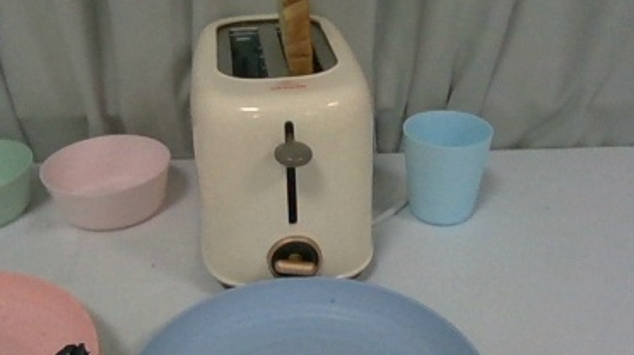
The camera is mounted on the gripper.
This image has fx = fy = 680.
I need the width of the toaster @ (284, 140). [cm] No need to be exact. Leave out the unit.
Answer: 13
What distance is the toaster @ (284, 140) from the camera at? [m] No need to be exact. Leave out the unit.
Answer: 0.45
